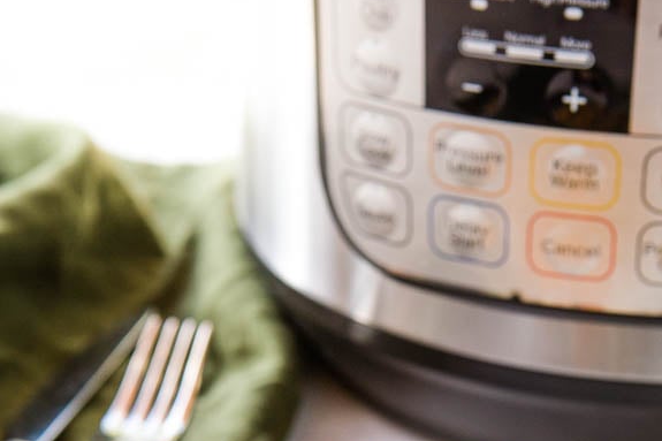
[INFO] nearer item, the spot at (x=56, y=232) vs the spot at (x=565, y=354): the spot at (x=565, y=354)
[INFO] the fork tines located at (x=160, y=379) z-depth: 637 mm
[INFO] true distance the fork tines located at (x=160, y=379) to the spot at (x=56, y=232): 75 mm
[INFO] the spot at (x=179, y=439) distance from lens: 609 mm
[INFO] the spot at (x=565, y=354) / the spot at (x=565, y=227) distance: 38 mm
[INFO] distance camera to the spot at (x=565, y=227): 526 mm
